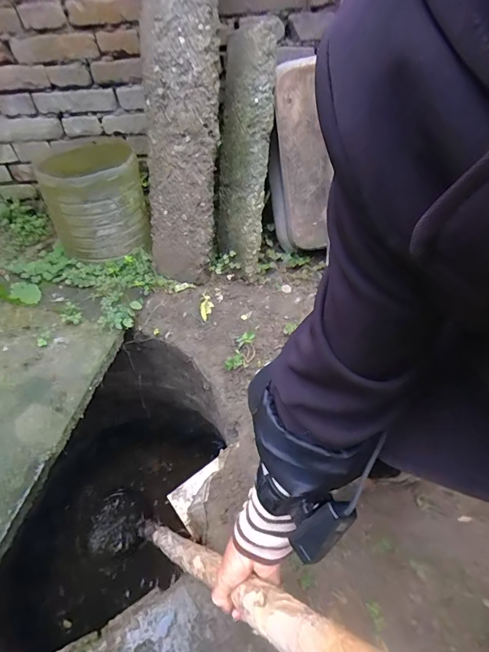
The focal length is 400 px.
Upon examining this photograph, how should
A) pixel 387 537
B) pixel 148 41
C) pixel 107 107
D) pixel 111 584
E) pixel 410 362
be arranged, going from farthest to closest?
pixel 111 584 → pixel 107 107 → pixel 148 41 → pixel 387 537 → pixel 410 362

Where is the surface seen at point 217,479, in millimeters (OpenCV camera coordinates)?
(-51, 290, 764)

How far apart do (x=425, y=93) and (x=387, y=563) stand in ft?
2.210

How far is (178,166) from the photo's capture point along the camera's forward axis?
0.980 metres

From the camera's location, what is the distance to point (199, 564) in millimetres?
564

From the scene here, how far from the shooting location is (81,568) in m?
1.330

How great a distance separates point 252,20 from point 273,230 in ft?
1.642

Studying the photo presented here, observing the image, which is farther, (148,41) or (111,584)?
(111,584)

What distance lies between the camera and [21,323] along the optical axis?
0.970m

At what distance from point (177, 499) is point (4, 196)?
3.303 ft

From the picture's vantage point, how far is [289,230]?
1.070m

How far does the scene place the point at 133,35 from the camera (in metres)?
0.885

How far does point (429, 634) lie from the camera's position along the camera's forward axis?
0.567 meters

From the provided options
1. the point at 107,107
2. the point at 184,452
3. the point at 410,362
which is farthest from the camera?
the point at 184,452

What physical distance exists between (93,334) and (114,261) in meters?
0.227

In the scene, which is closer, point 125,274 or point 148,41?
point 148,41

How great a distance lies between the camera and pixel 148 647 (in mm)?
591

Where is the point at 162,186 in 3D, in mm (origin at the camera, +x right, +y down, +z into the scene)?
(-205, -349, 1012)

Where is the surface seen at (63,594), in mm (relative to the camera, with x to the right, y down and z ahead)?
(-572, 848, 1276)

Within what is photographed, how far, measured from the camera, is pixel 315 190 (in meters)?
0.989

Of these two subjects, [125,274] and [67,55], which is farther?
[125,274]

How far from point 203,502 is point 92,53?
993 millimetres

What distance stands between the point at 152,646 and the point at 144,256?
852mm
